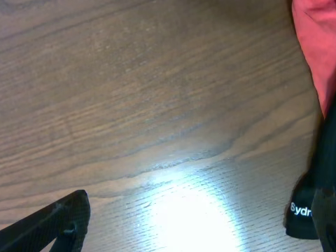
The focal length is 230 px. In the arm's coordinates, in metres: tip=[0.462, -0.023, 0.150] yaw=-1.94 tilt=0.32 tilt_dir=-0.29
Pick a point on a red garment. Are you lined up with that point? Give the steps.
Red garment: pixel (327, 42)
Spot straight below the gripper: (203, 141)
Error right in the picture ~ 0.122 m
Error up in the picture ~ 0.104 m
Picture right, in the arm's axes = (cos(yaw), sin(yaw)) = (cos(-1.94), sin(-1.94)) = (-0.361, -0.933)
Picture up, in the arm's axes = (-sin(yaw), cos(yaw)) = (0.933, -0.361)
Move = error right * picture right + error up * picture up = 0.122 * (-0.361, -0.933) + 0.104 * (0.933, -0.361) = (0.053, -0.151) m
New position = tip + move = (0.462, -0.023) + (0.053, -0.151) = (0.515, -0.174) m
Length of the move = sqrt(0.053**2 + (-0.151)**2) = 0.160 m
Lined up (within 0.02 m)? 0.160 >= 0.02, so no
